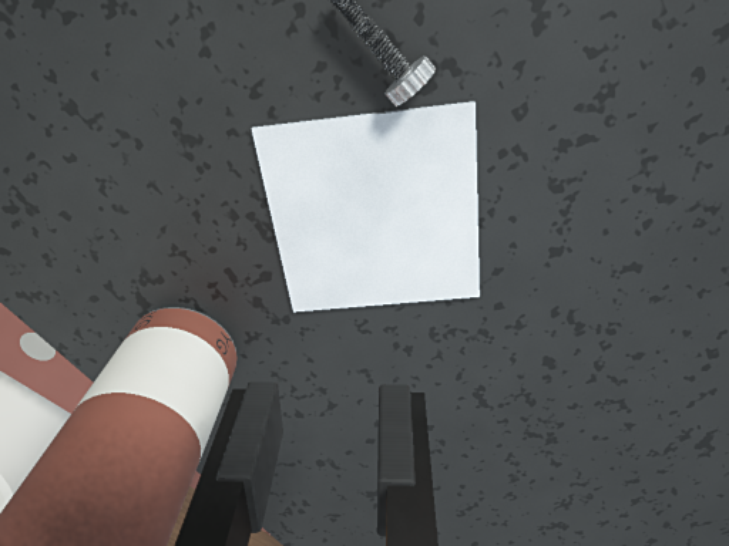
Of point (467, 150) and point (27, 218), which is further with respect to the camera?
point (27, 218)

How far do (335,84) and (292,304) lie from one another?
10.2 centimetres

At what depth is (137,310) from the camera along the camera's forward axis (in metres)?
0.259

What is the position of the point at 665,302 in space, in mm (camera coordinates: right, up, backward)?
(138, -13, -244)

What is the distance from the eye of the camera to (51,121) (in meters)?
0.215

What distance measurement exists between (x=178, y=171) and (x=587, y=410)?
23.3 cm

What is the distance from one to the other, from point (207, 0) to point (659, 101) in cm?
17.1

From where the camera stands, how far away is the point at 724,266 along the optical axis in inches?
9.22

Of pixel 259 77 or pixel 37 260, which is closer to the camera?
pixel 259 77

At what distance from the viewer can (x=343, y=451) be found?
30.2 centimetres

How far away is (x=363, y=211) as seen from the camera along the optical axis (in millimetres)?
225

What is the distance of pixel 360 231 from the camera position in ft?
0.755

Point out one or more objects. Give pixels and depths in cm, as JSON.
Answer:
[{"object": "can", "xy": [128, 441], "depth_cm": 18.4}, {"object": "bolt", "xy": [387, 54], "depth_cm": 18.5}, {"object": "tile", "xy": [375, 206], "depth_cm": 22.4}]

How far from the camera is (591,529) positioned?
327mm

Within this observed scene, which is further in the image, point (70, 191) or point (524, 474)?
point (524, 474)

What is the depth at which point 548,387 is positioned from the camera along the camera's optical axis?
27.2 centimetres

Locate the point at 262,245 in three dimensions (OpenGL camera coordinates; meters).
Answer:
(-0.046, 0.012, -0.239)

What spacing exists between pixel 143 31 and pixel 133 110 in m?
0.030
